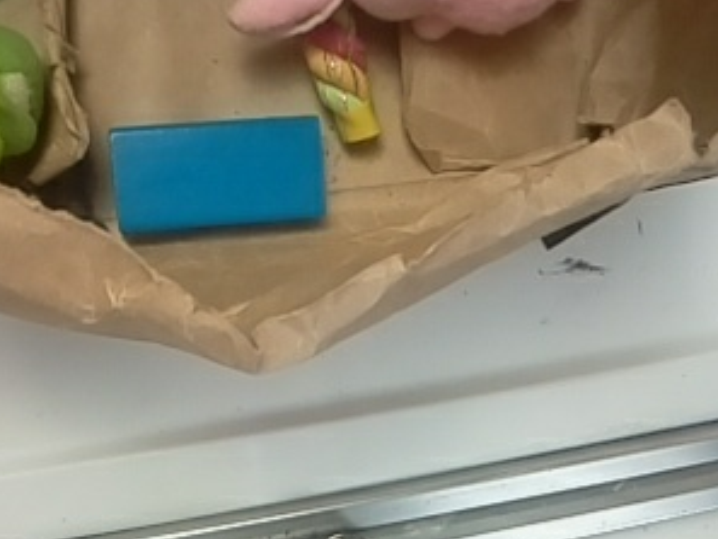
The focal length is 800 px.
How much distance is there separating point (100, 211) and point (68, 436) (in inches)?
2.55

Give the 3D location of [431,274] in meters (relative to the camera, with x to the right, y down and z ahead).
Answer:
(0.011, 0.001, 0.125)

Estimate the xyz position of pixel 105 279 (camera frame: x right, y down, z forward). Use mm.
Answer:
(-36, 1, 111)

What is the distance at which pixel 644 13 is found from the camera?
0.774 feet

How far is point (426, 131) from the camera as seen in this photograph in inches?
9.26

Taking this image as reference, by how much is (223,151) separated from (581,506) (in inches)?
6.09

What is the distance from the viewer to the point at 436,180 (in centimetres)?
23.9

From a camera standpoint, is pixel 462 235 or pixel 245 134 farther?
pixel 245 134

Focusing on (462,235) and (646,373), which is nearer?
(462,235)

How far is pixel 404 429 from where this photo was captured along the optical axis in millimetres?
240

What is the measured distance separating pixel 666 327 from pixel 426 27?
12.0 centimetres

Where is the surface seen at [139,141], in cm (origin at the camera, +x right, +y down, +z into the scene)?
(-5.7, -3.4, 21.0)

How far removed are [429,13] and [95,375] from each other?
133mm

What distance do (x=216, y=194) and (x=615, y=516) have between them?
0.522 ft

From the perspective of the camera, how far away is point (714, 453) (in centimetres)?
26.2

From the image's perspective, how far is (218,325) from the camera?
11.2cm

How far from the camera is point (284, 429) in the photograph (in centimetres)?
23.2

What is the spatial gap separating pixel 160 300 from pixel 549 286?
6.55 inches

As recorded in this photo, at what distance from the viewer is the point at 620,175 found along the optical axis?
135mm

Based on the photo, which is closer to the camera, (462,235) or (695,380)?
(462,235)

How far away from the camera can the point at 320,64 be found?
0.23m
